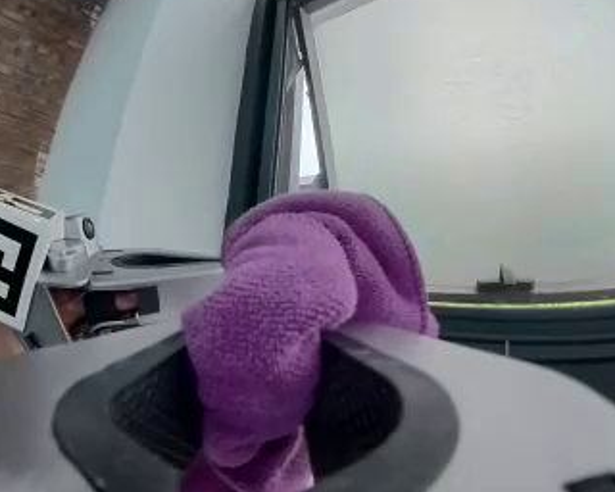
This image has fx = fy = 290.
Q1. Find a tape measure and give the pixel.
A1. tape measure not found

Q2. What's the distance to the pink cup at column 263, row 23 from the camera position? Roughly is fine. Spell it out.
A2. pink cup not found

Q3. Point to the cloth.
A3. column 293, row 308

